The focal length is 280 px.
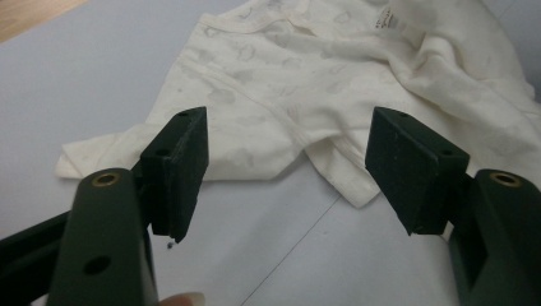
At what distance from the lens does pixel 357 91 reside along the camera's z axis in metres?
0.225

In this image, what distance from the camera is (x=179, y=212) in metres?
0.081

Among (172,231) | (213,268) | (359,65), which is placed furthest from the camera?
(359,65)

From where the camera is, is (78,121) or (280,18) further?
(280,18)

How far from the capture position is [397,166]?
0.303ft

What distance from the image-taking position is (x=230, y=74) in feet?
0.753

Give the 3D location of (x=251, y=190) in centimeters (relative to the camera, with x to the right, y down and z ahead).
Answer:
(-1.1, 2.6, 18.5)

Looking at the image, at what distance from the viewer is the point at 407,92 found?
224mm

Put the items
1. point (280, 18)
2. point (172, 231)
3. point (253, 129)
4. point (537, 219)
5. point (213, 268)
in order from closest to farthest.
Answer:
1. point (537, 219)
2. point (172, 231)
3. point (213, 268)
4. point (253, 129)
5. point (280, 18)

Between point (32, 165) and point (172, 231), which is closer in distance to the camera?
point (172, 231)

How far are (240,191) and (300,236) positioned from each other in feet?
0.159

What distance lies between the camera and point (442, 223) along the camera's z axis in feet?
0.272

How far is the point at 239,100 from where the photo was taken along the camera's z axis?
21.8 cm

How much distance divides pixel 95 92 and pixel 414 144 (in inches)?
9.17

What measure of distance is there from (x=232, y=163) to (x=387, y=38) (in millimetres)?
184

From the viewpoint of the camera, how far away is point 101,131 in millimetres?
203

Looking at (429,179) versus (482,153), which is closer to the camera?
(429,179)

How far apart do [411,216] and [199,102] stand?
0.175m

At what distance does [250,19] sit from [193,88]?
3.69 inches

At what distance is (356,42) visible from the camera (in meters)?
0.250

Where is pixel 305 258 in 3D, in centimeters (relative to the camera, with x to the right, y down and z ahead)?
(2.2, 6.4, 16.7)

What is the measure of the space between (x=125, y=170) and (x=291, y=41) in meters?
0.209

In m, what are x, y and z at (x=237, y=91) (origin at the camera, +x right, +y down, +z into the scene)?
(-0.025, -0.049, 0.222)
